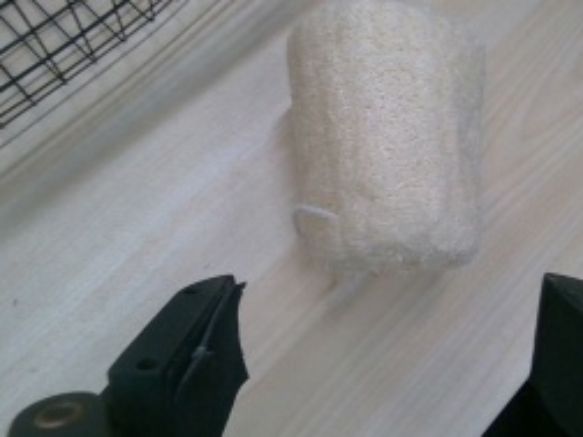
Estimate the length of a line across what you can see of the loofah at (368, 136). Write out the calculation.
True size ~ 5.9 cm
Edge pixels: (292, 136), (480, 136)
Size in the image = 480 - 292 = 188 px
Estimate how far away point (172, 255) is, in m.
0.185
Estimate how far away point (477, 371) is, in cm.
20.5
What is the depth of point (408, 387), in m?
0.199
